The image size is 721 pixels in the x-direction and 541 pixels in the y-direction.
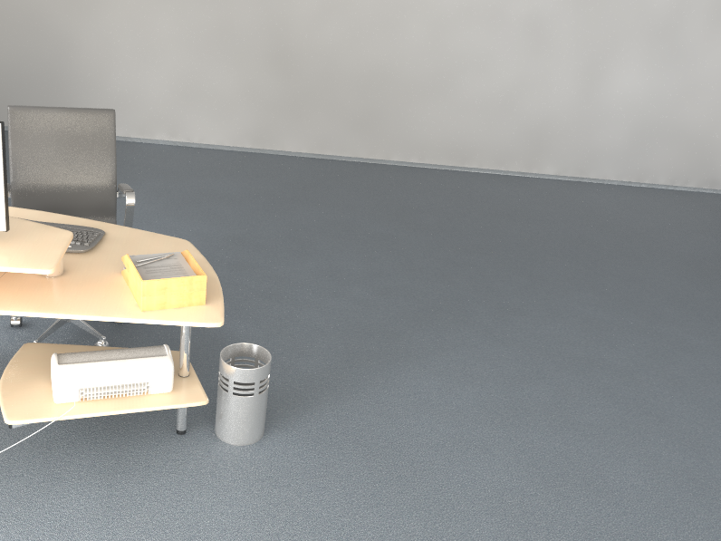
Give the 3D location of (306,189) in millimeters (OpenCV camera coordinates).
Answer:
(-429, -640, 6364)

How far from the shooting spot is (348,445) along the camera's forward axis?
340 centimetres

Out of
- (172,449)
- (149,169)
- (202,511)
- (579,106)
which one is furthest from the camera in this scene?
(579,106)

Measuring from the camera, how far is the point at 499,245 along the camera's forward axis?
580cm

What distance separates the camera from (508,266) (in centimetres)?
544

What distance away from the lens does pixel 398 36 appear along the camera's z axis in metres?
6.87

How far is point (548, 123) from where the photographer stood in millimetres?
7360

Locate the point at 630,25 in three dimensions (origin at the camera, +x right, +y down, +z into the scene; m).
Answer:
(2.35, -2.13, 7.07)

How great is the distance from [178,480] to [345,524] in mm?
657

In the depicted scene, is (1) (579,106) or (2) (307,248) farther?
(1) (579,106)

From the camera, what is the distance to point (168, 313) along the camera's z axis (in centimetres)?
272

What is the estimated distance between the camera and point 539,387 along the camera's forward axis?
405cm

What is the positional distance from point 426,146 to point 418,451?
434cm

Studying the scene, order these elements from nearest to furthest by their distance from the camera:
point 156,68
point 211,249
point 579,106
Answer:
1. point 211,249
2. point 156,68
3. point 579,106

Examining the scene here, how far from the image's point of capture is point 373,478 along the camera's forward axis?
10.6 ft

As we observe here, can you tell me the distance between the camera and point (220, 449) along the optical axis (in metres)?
3.26

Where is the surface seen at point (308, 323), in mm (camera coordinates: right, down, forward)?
(-282, 289, 4333)

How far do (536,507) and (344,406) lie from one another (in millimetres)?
948

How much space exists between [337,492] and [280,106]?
4.56 m

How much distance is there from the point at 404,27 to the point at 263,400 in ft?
14.7

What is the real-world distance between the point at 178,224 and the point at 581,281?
2717 mm

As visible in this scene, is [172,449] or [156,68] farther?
[156,68]

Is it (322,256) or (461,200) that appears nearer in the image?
(322,256)
